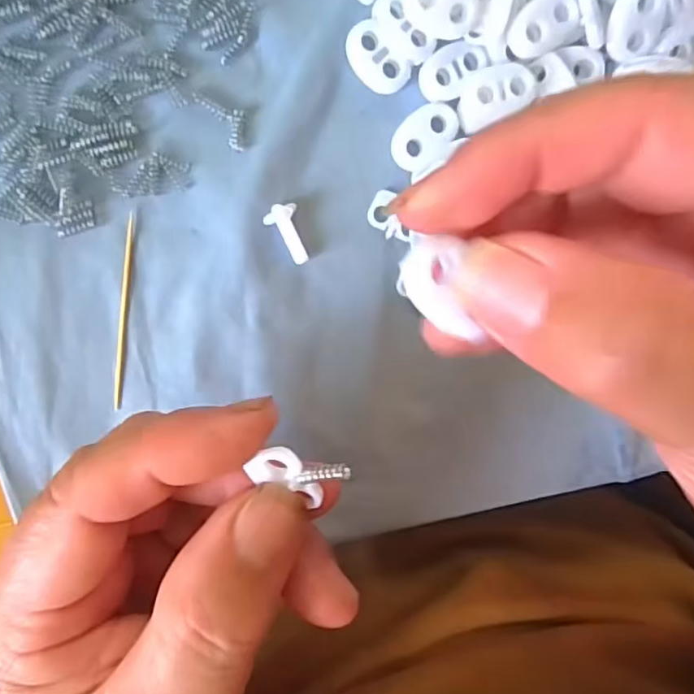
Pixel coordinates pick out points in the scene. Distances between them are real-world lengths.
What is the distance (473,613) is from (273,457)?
139 mm

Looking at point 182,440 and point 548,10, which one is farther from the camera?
point 548,10

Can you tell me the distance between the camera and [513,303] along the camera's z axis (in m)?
0.107

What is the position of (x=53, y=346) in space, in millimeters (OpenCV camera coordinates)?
(-92, 0, 180)

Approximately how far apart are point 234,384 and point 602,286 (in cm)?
12.4

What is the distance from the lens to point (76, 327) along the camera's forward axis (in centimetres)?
18.1

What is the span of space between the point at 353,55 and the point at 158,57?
0.190 feet

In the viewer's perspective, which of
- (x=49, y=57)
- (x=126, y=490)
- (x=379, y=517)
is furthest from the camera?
(x=379, y=517)

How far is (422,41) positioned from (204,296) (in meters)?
0.101

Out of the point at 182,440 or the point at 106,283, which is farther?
the point at 106,283

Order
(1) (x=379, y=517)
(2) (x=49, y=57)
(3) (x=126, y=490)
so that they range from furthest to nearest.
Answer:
(1) (x=379, y=517) > (2) (x=49, y=57) > (3) (x=126, y=490)

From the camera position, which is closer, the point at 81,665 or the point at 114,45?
the point at 81,665

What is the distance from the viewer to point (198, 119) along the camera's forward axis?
0.178 meters

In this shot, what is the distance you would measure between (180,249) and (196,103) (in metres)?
0.044

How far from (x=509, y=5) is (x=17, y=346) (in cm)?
17.7

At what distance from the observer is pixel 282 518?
0.126m

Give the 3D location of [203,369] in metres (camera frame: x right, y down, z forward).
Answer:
(-0.047, 0.007, 0.190)

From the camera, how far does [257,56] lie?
180 mm

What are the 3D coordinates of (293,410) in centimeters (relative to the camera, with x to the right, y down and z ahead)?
(-1.9, 2.0, 19.9)

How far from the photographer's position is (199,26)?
0.174m

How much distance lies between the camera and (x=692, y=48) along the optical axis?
0.633 ft

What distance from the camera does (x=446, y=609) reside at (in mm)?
229

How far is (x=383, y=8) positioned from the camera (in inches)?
7.04
